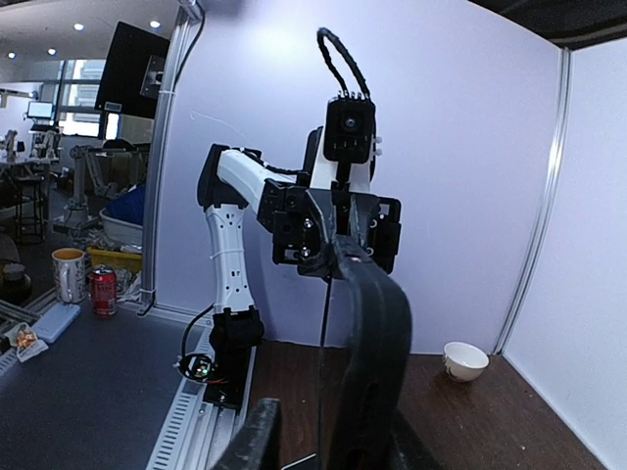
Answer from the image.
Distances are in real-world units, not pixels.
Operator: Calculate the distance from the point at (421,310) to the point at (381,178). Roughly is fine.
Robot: Somewhere around 37 cm.
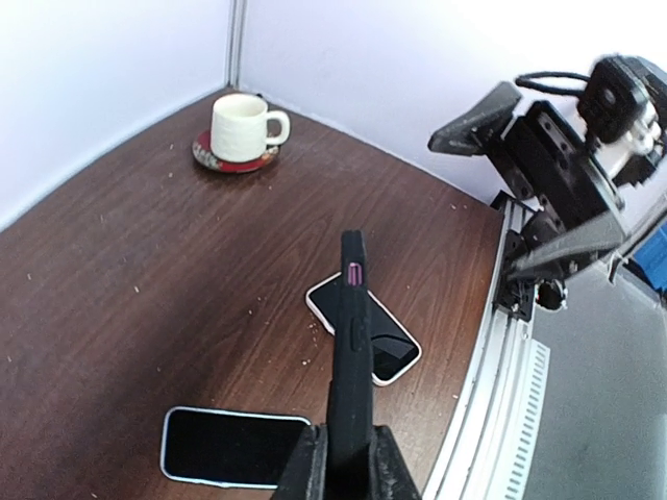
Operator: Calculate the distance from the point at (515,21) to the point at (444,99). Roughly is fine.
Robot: Somewhere around 21 cm.
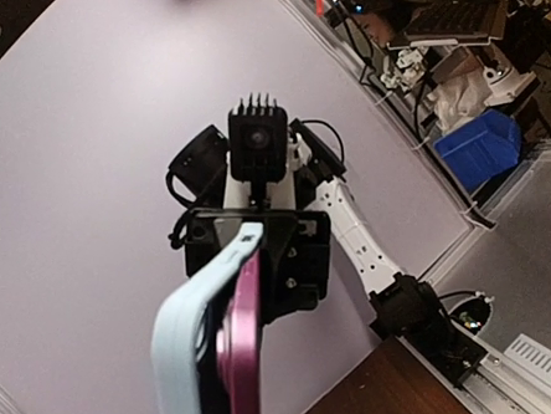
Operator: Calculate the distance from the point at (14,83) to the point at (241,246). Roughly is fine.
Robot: Somewhere around 79 cm.
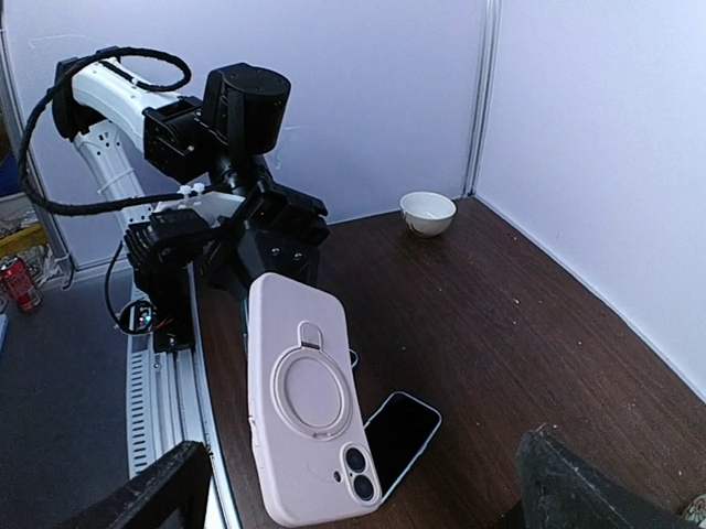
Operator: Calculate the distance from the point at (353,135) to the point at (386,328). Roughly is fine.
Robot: Somewhere around 43 cm.
